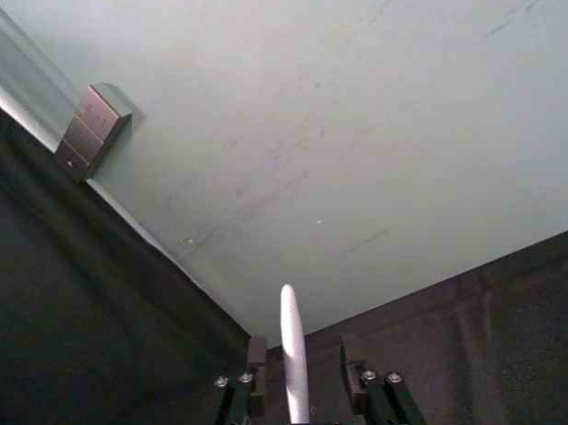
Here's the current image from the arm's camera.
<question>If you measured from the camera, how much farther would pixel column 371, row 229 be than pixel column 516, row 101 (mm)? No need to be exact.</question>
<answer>by 186 millimeters</answer>
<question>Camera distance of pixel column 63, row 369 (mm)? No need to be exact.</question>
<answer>Approximately 814 millimeters.</answer>
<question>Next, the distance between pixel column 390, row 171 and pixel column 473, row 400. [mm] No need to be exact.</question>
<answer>About 455 millimeters apart.</answer>
